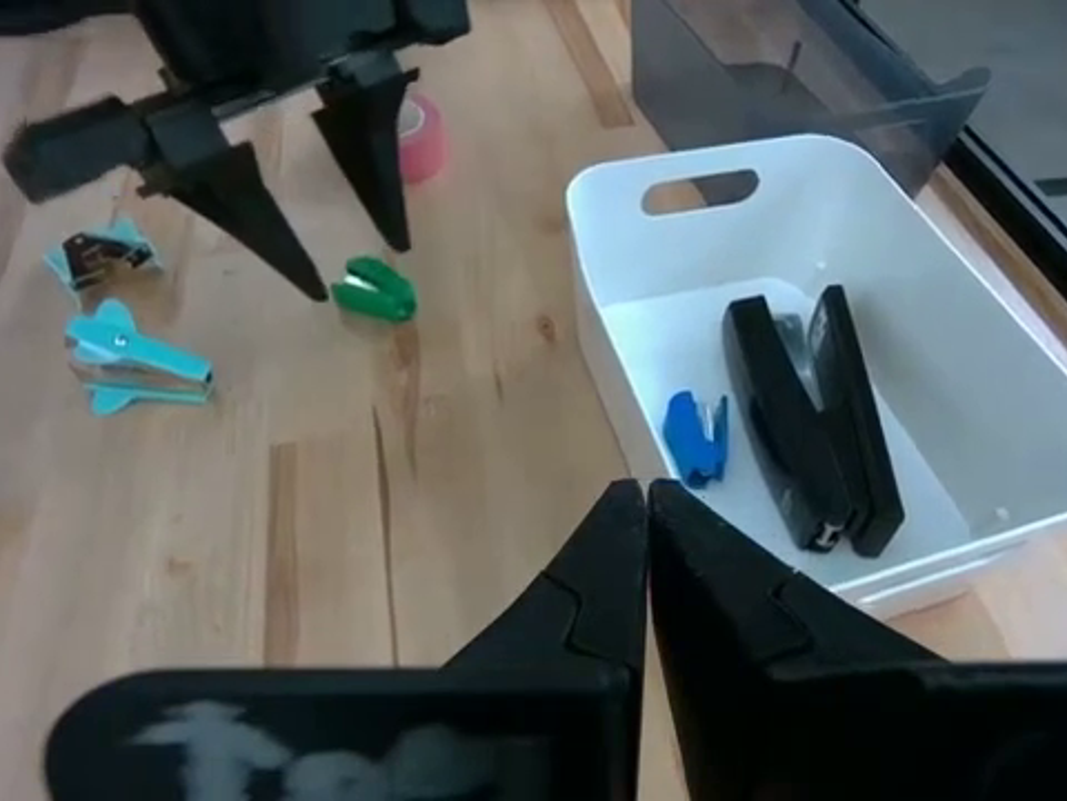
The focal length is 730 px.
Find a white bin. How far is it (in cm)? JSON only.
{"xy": [1041, 401], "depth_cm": 25.0}
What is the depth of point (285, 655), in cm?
25.3
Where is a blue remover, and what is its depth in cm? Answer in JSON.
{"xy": [696, 434], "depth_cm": 29.5}
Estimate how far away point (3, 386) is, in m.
0.32
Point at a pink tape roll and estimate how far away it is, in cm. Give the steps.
Pixel: (421, 139)
Endpoints: (423, 96), (423, 181)
Size in pixels = 181 - 96 = 85 px
Real size ≈ 5.2 cm
Distance from the camera = focal length * real size / size in pixels = 730 * 5.2 / 85 = 44.7 cm
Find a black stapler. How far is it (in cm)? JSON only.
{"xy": [808, 423], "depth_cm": 28.4}
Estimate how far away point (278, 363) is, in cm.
33.2
